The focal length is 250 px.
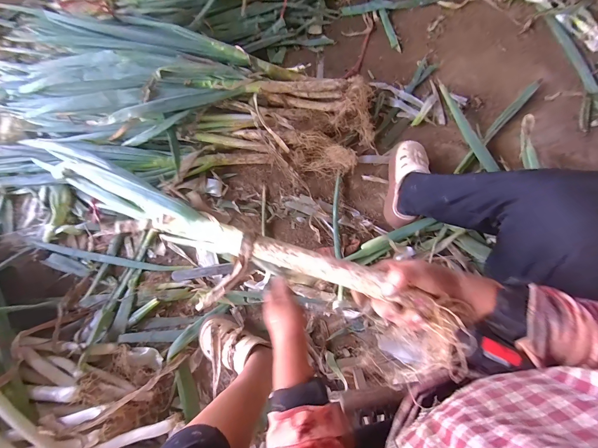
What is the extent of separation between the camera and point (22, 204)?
753mm

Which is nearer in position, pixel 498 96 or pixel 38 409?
pixel 38 409

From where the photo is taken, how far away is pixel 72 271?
68.0 cm

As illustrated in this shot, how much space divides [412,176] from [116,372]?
2.866ft

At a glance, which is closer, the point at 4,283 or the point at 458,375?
the point at 458,375

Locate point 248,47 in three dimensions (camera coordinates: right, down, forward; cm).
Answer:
(-18.4, -63.8, 91.9)

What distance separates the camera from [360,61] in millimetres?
920

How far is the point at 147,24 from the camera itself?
2.448 feet

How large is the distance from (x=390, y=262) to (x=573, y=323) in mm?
181

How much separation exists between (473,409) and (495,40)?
1.274m

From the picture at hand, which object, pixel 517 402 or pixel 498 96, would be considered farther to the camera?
pixel 498 96

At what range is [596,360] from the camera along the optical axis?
24.6 cm

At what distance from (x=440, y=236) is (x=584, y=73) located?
895mm

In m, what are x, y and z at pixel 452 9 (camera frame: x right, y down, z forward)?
(0.617, -0.864, 1.022)

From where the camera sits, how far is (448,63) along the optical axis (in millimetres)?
949

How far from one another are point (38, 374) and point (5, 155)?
0.599 m

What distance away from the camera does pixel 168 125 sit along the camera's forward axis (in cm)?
71.1

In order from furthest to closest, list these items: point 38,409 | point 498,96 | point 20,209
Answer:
point 498,96 > point 20,209 > point 38,409

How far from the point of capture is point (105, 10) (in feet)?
2.810

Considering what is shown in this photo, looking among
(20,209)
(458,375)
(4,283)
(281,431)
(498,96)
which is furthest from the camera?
(498,96)

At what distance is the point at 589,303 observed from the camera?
0.895 ft

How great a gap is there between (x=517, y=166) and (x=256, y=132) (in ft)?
2.582

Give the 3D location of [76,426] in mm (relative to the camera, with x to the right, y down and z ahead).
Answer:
(-441, 402, 503)
